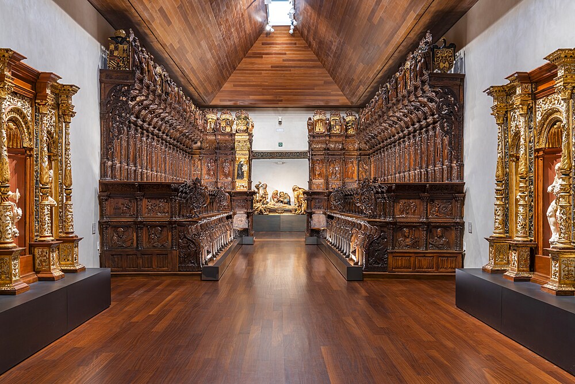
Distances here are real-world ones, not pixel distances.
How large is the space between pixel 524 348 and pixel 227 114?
13.1 metres

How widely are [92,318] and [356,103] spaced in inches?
521

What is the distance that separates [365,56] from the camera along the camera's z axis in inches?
474

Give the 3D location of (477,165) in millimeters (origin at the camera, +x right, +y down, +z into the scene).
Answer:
(3180, -443, 7652)

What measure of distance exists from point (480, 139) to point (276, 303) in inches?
173

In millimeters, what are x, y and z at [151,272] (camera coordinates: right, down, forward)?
(-2286, 1344, 7688)

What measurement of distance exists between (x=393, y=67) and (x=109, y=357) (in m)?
10.1

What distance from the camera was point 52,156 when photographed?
16.8ft

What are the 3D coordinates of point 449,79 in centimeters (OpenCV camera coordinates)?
(293, -203, 824)

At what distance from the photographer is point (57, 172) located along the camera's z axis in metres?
5.20

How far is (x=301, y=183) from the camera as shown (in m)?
20.7

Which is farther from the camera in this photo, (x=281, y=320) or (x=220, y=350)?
(x=281, y=320)

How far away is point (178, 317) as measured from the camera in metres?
5.04

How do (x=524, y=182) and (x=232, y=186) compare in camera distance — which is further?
(x=232, y=186)

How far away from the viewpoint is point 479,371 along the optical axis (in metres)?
3.45

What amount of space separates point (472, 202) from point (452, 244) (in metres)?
0.80

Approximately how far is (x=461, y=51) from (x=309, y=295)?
18.0ft

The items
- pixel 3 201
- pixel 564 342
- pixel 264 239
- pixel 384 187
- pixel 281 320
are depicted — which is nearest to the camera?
pixel 564 342

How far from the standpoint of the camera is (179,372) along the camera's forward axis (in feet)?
11.2

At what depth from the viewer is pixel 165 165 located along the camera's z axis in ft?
39.8

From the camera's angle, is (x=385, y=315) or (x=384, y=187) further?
(x=384, y=187)

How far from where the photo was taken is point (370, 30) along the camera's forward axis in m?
10.7

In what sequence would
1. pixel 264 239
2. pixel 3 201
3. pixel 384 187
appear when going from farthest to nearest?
1. pixel 264 239
2. pixel 384 187
3. pixel 3 201
